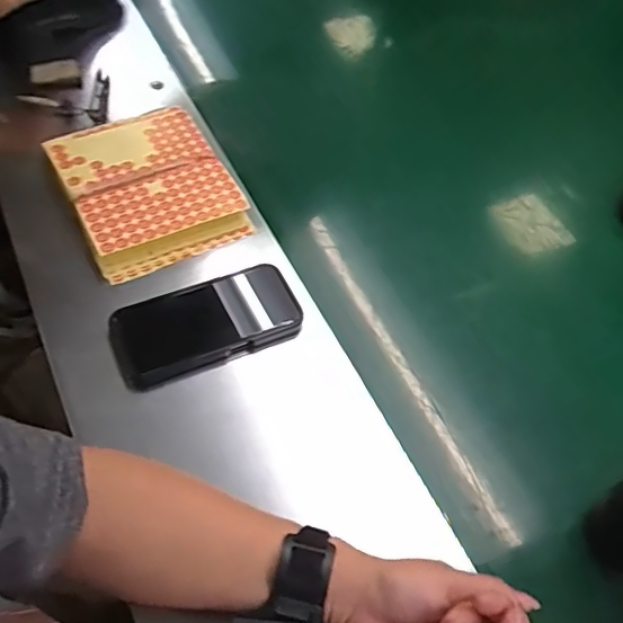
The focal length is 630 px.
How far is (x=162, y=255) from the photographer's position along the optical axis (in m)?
0.62

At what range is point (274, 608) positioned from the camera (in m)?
0.42

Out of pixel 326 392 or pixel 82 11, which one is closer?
pixel 326 392

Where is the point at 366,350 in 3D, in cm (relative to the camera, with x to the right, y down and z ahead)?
(5.5, 3.9, 62.6)

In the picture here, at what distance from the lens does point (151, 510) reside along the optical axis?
1.399 feet

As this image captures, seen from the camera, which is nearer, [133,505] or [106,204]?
[133,505]

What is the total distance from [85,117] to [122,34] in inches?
7.16

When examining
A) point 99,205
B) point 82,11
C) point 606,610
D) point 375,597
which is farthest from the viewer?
point 82,11

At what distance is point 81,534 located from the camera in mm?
411

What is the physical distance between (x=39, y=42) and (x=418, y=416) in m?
0.61

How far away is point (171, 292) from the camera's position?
59.9 centimetres

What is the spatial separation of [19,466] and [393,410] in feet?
1.11

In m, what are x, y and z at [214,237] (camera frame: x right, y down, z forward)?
(-0.098, -0.075, 0.638)

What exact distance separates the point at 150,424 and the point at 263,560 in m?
0.15

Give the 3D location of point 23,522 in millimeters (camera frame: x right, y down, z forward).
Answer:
(-161, 118, 353)

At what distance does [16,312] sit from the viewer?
47.30 inches

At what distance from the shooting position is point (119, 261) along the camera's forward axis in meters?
0.61

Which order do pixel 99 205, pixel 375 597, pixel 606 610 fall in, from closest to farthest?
pixel 375 597
pixel 606 610
pixel 99 205

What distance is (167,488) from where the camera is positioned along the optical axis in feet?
1.43

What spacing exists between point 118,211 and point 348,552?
1.288 feet

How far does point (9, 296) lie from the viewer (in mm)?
1166

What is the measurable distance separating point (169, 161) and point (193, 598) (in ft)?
1.42

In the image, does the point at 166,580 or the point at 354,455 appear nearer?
the point at 166,580
